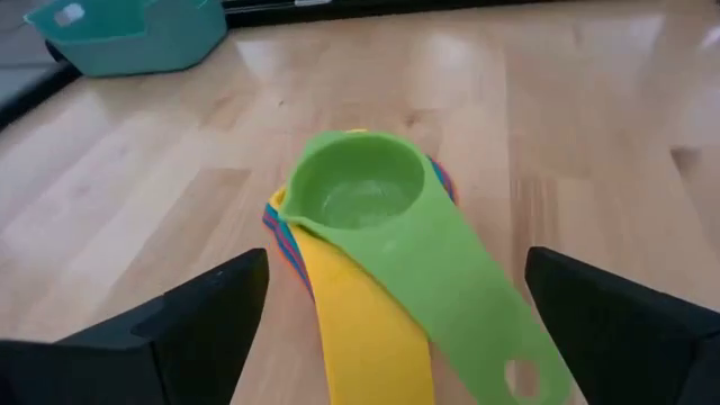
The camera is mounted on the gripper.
> Which of the yellow cup located at (x=362, y=326) or the green cup located at (x=359, y=201) survives longer if the picture is cropped upward from its bottom?
the green cup
> If the two objects were slid sideways until they lined up along the camera's line of sight, which would be blocked from view, the green cup located at (x=359, y=201) or the yellow cup located at (x=362, y=326)?
the green cup
